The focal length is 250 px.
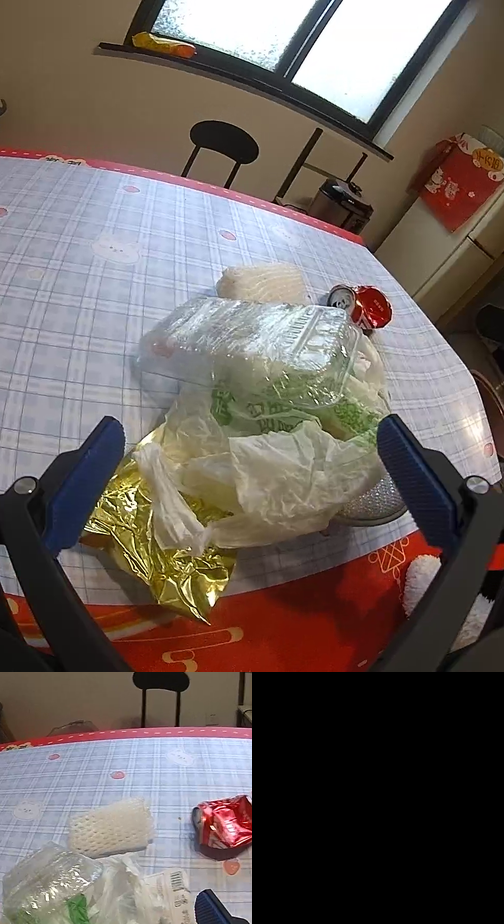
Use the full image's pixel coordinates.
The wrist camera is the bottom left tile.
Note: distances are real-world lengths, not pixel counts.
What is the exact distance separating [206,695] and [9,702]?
1126 millimetres

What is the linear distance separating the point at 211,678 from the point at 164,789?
1.109 metres

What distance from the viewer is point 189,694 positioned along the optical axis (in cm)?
130.5

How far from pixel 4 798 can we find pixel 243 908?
485mm

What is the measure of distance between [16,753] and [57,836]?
0.339m

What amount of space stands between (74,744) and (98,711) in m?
0.834

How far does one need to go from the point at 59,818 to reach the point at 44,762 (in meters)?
0.195

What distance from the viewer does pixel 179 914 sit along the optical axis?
0.245 metres

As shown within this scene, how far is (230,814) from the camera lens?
33.8 centimetres

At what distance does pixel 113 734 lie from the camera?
60.8 cm

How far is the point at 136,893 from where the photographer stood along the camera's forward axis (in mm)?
228

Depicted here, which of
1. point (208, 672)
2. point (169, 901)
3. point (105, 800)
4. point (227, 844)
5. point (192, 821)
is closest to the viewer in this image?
point (169, 901)

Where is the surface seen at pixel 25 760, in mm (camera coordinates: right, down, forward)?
(-247, -96, 584)

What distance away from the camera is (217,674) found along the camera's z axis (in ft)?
3.980

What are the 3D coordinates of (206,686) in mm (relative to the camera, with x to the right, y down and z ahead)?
(468, -629, 1272)

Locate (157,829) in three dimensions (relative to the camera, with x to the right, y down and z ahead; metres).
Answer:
(0.049, 0.047, 0.382)

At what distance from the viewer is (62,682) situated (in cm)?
122.1

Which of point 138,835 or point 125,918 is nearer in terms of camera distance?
point 125,918

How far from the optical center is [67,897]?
0.206m

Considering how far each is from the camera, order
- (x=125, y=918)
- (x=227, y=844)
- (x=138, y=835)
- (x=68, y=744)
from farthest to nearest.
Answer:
(x=68, y=744), (x=138, y=835), (x=227, y=844), (x=125, y=918)

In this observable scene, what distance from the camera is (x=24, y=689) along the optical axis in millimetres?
1223

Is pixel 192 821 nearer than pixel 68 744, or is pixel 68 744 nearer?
pixel 192 821

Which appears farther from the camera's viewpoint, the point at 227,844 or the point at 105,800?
the point at 105,800
